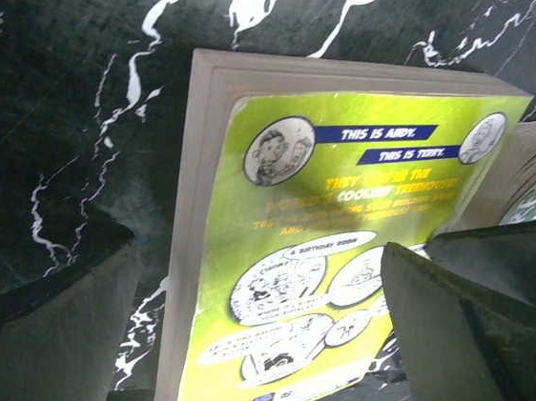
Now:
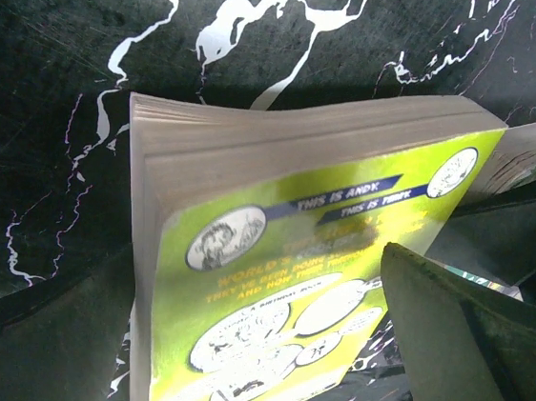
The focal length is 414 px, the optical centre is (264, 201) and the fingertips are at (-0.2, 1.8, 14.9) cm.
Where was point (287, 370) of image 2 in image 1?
[316, 349]
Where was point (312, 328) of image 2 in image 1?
[344, 298]
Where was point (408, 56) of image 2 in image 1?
[438, 37]
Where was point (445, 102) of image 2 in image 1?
[475, 76]
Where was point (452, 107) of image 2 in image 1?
[482, 79]
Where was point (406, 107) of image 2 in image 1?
[438, 74]
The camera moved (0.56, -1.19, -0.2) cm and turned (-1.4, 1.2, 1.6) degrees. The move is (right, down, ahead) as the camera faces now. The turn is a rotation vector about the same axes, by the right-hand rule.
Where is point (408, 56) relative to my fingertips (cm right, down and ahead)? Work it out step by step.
Same point in image 1: (438, 37)
Lens distortion: small
Without the rotation = (438, 37) rotated by (1.4, -1.2, -1.6) degrees = (425, 22)
Parallax in y = 22 - 56 = -34 px
Pixels from centre = 22 - 201 = -179 px
Depth = (focal length * move down - pixels from centre * move ahead) / parallax = (414 * (-1.19) - (-179) * (-0.2)) / (-34) = (-492.66 - 35.8) / (-34) = -528.46 / (-34) = 15.5 cm
Right of the camera = (x - centre x) * depth / focal length = (408 - 264) * 15.5 / 414 = 5.4 cm
Down from the camera = (y - centre y) * depth / focal length = (56 - 201) * 15.5 / 414 = -5.4 cm
Offset = (right, down, depth) - fingertips = (5.4, -5.4, 15.5) - (-0.2, 1.8, 14.9) = (5.6, -7.2, 0.6) cm
Between the fingers? no
